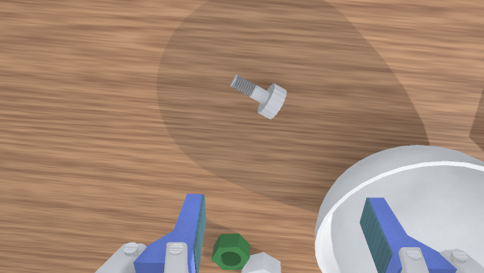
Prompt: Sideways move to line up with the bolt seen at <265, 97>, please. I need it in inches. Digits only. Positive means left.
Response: 0.1

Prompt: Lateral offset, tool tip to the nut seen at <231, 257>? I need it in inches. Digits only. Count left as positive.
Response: 1.2

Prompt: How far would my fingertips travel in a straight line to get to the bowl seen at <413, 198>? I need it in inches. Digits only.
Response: 7.9

